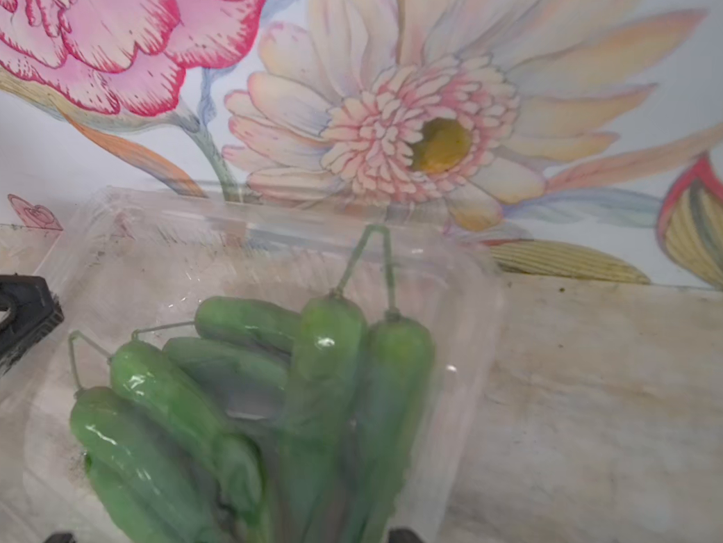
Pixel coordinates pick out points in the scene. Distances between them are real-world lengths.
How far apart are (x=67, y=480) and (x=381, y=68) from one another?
0.21 metres

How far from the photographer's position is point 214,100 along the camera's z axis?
0.619 feet

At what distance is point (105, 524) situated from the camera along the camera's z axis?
173 mm

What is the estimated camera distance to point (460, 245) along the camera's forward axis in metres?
0.22

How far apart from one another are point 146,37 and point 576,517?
0.699ft

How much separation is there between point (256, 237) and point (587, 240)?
0.14 m

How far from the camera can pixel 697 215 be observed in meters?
0.18

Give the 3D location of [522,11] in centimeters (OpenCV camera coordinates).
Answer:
(4.0, -6.4, 14.5)

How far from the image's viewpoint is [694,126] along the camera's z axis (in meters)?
0.16

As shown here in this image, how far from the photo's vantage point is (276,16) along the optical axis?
15.6cm

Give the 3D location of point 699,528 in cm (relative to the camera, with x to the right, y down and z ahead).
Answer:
(8.9, 6.7, 15.7)

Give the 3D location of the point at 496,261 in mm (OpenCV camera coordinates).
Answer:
(53, -3, 220)

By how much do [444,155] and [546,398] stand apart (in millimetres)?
87

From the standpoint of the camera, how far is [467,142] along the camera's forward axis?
0.588 feet

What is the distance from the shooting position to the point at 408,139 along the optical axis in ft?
0.60

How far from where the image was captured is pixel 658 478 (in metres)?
0.17

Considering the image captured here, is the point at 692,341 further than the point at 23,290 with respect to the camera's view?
Yes

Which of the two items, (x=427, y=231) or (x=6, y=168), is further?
(x=6, y=168)

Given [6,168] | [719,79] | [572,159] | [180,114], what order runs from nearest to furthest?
[719,79] < [572,159] < [180,114] < [6,168]

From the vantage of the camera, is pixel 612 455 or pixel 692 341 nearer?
pixel 612 455

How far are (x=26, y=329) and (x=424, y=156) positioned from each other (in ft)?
0.54

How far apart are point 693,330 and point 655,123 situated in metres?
0.07

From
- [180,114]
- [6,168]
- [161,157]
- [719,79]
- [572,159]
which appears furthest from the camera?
[6,168]
